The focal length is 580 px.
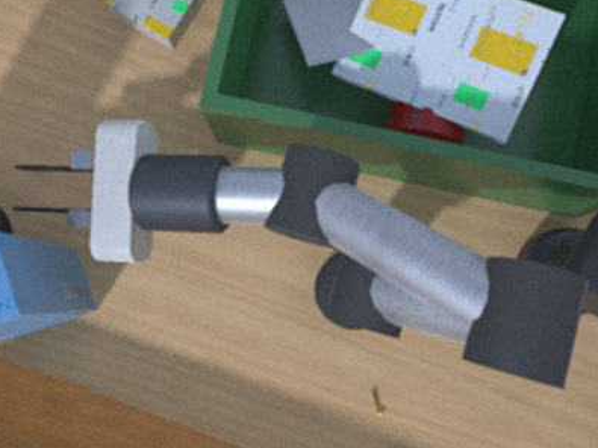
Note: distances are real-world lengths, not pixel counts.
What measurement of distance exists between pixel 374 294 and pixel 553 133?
12.84 inches

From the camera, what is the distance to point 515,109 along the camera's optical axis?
0.52m

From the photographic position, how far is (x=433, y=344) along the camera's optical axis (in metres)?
0.58

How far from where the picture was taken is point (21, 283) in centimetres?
43.6

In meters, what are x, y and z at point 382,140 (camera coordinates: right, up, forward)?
(0.069, 0.070, 0.485)

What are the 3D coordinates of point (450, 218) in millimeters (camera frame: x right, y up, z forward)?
(156, 5, 600)

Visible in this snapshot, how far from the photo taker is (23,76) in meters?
0.61

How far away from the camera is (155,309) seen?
582mm

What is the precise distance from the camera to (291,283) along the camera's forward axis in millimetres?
588

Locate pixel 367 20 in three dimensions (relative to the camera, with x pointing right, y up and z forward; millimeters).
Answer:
(64, 191, 548)

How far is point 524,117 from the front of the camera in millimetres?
612

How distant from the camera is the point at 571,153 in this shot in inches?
23.92

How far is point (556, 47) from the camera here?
2.041ft
